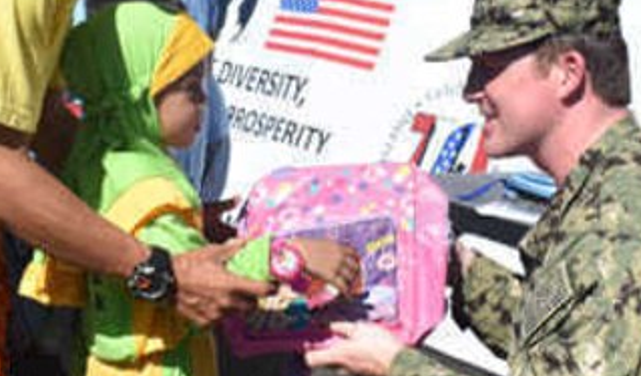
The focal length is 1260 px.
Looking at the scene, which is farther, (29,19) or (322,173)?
(322,173)

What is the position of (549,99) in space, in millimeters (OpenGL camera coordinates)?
(345, 134, -1905)

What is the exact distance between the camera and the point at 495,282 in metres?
2.29

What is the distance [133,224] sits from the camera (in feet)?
7.41

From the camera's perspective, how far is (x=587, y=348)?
63.8 inches

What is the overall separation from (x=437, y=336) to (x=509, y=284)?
2109 millimetres

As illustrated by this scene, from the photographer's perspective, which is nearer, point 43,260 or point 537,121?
point 537,121

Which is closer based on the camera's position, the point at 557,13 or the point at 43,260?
the point at 557,13

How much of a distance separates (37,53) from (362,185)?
64 cm

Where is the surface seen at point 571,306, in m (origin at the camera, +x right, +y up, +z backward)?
(0.33, -0.15, -1.66)

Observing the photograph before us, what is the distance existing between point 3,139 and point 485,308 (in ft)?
2.96

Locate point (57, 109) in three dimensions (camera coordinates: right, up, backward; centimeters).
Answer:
(-53, 16, -253)

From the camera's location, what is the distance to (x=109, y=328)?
2.33 metres

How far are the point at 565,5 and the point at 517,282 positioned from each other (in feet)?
1.98

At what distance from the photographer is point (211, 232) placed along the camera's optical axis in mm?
3034

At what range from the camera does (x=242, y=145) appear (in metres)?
4.85

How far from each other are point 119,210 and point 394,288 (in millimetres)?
519

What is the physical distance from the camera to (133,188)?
2.29 meters

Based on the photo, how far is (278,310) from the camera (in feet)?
6.94

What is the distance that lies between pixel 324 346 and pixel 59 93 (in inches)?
33.3

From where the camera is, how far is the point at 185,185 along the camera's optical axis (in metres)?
2.37
